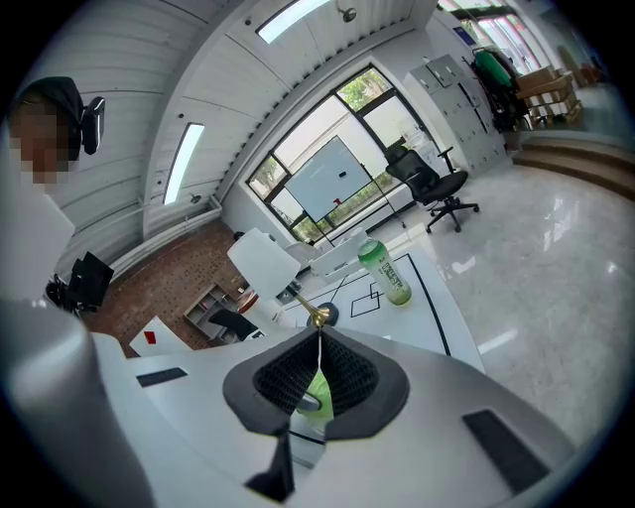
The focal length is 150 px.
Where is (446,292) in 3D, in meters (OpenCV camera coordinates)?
(0.287, 0.087, 0.270)

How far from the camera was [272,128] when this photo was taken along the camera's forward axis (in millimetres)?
2167

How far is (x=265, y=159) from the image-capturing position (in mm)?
2795

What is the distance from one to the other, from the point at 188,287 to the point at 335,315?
298.6 cm

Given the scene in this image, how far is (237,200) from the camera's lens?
10.365 feet

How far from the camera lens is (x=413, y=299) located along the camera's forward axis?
0.328 m

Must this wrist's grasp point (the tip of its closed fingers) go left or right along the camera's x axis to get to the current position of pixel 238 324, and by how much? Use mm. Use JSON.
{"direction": "left", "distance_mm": 1042}

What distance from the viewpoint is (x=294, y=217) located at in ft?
11.157

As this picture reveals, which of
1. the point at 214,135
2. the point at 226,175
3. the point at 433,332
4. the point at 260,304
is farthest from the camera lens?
the point at 226,175

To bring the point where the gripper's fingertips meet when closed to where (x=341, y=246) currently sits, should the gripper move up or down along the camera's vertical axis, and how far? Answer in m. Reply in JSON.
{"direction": "up", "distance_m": 0.089}

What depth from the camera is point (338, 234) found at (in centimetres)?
289.5

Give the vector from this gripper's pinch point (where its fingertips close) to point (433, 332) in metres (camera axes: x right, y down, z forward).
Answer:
(0.232, 0.105, 0.127)

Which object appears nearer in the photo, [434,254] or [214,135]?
[434,254]

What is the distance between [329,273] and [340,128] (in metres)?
2.793

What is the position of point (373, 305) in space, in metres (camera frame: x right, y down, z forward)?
(0.159, 0.151, 0.410)

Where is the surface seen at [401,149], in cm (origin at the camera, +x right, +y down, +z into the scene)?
(107.6, -136.2, 158.4)

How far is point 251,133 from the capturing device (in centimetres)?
217.8

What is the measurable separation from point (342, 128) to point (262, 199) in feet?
7.507

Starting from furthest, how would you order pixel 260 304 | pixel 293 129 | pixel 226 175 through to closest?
1. pixel 226 175
2. pixel 293 129
3. pixel 260 304

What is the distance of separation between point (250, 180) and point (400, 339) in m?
3.825

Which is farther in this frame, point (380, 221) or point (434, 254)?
point (380, 221)

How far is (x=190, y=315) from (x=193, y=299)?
0.315 meters

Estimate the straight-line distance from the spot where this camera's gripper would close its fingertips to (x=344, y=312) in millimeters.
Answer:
399

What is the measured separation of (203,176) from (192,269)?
177.3 centimetres

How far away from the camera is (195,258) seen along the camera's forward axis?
8.275 ft

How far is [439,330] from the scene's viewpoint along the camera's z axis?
22.7 centimetres

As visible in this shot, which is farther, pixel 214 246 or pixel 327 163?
pixel 214 246
